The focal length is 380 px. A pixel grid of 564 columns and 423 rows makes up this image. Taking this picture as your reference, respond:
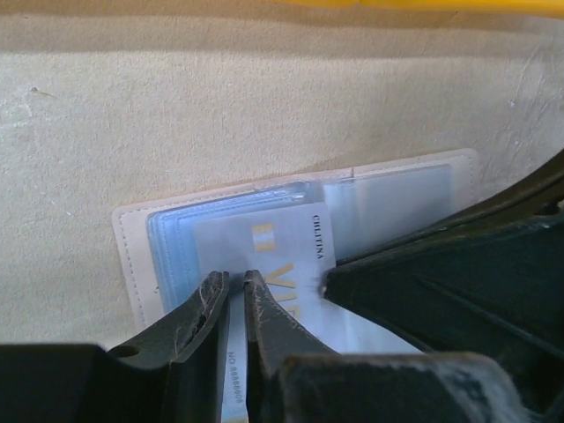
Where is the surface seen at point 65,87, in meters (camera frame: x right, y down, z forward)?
(-0.078, -0.044, 0.130)

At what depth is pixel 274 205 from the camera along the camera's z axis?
159 millimetres

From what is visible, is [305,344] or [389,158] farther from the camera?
[389,158]

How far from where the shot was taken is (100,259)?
0.146 meters

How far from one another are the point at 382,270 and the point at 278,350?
77 mm

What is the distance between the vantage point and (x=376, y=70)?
0.167m

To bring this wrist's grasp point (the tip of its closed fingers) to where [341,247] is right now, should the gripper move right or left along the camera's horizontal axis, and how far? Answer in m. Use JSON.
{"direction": "right", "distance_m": 0.045}

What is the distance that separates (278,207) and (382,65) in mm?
77

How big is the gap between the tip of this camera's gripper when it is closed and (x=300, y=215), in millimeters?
38

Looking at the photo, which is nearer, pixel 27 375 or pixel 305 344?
pixel 27 375

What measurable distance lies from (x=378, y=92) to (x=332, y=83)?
0.022 meters

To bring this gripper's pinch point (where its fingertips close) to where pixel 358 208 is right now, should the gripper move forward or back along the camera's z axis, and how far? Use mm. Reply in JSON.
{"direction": "forward", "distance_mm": 30}

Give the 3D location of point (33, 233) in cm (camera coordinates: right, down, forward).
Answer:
(-9.4, 0.8, 13.6)

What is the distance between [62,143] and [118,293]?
6.3cm

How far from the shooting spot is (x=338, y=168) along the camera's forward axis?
0.171 metres

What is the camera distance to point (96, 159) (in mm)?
138

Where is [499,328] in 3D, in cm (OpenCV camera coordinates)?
(7.1, 3.8, 12.7)

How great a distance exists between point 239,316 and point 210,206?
1.94 inches

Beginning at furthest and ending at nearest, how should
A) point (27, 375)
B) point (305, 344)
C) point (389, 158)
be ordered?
1. point (389, 158)
2. point (305, 344)
3. point (27, 375)

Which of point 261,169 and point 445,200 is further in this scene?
point 445,200

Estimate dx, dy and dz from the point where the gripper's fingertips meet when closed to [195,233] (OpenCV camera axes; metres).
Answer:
(-0.018, -0.018, 0.006)

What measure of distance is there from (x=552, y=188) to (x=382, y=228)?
0.076m

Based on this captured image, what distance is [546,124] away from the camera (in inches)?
8.01

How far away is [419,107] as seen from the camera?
17.8 cm

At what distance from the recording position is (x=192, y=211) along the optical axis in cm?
15.1

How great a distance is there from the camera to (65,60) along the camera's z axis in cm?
12.9

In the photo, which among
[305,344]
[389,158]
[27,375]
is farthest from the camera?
[389,158]
